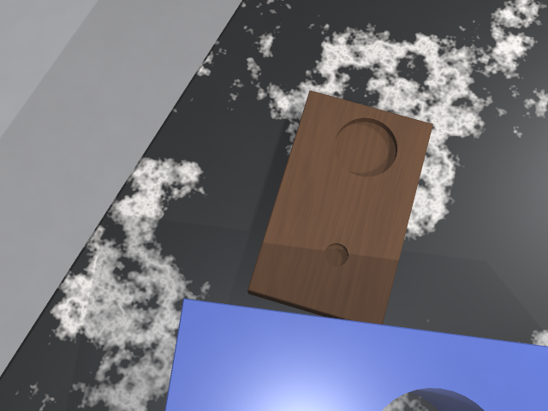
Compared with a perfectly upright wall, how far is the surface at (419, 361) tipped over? approx. 90 degrees
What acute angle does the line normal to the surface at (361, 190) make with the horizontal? approx. 90 degrees
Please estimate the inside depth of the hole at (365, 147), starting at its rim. approx. 0.5 cm
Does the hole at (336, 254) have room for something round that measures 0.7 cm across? yep
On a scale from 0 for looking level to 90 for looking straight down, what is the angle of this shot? approx. 74 degrees
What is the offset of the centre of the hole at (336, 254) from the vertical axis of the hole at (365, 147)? approx. 6.1 cm
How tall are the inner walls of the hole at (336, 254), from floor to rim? approx. 0.4 cm
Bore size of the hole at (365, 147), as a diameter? approx. 3.3 cm
